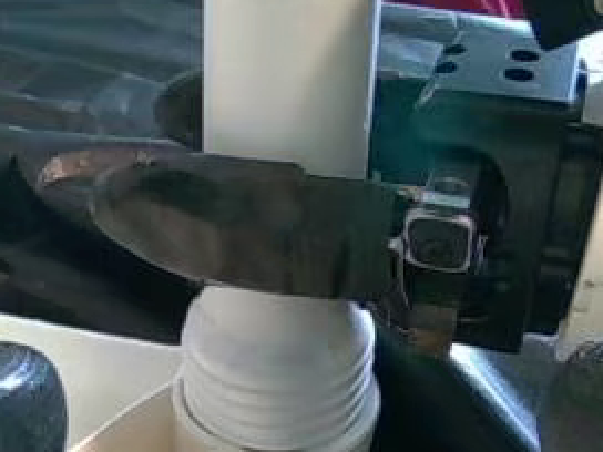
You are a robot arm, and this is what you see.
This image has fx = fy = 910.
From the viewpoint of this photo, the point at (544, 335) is 17.0 cm away.
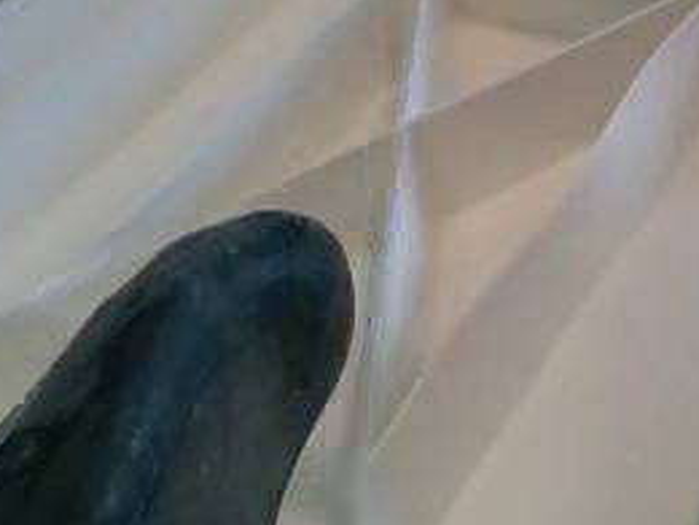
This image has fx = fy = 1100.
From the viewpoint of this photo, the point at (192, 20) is 31.1 cm away.
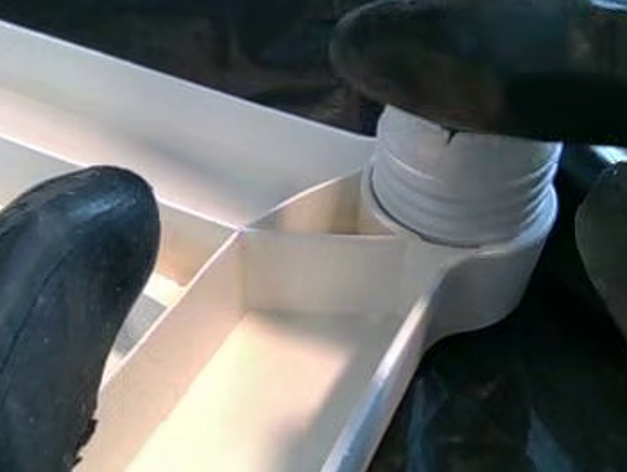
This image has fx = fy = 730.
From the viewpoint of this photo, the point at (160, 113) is 23.1 cm away.
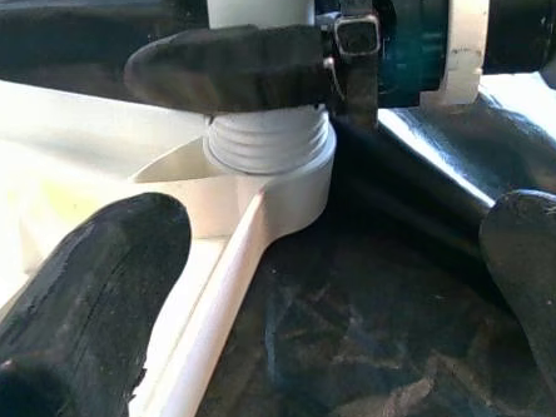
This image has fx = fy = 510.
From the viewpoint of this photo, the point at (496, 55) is 13.7 cm away.
